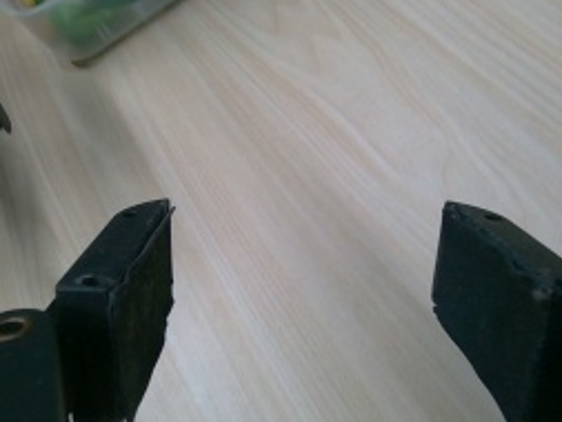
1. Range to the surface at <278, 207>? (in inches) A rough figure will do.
Somewhere near 9 inches.
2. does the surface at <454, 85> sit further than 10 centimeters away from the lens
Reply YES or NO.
YES.
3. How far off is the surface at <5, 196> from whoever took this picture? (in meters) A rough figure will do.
Close to 0.27 meters.
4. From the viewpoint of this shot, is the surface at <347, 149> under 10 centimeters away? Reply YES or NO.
NO.
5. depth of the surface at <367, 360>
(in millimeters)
It's roughly 183 millimeters from the lens.
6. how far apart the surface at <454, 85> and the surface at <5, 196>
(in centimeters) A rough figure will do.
Straight line: 25 centimeters.
